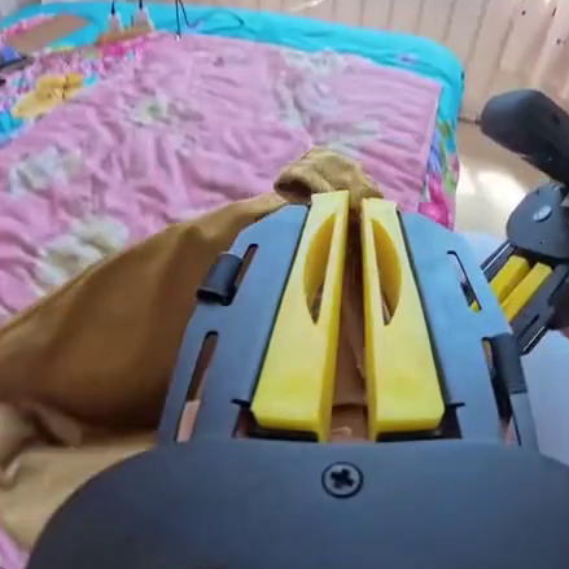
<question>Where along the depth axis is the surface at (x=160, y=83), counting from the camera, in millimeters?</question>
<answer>Close to 703 millimeters.</answer>
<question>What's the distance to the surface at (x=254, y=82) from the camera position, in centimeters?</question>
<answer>70.8 centimeters from the camera.</answer>
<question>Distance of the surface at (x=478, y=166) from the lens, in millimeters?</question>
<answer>The surface at (x=478, y=166) sits about 1343 millimeters away.</answer>
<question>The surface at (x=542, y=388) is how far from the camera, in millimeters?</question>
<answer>Looks like 325 millimeters.</answer>
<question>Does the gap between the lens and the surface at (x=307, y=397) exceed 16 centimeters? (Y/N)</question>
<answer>N</answer>
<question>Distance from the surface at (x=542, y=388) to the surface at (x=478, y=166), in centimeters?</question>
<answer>approx 131.1 centimeters</answer>
